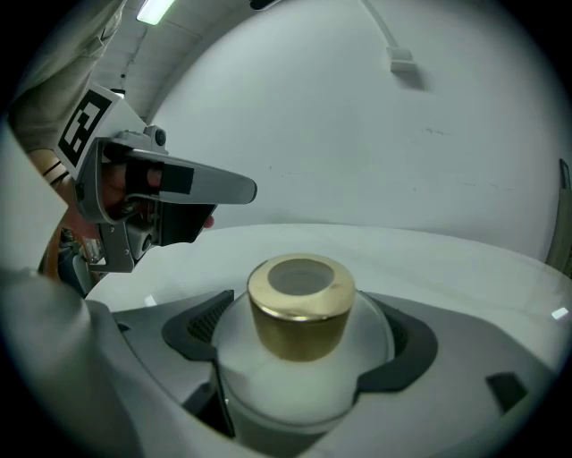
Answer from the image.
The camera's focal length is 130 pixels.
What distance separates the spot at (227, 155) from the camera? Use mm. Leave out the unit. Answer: 593
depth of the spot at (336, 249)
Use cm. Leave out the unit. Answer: 31.9
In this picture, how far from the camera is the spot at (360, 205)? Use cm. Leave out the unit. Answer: 39.6
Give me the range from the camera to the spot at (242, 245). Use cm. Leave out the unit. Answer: 36.6
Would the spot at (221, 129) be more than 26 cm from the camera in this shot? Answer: Yep
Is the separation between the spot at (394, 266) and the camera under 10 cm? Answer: Nope
